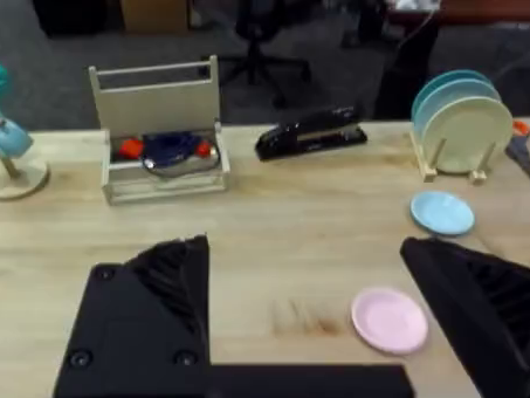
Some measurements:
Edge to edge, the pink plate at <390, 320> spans 84 mm.
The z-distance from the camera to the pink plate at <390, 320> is 476 mm.
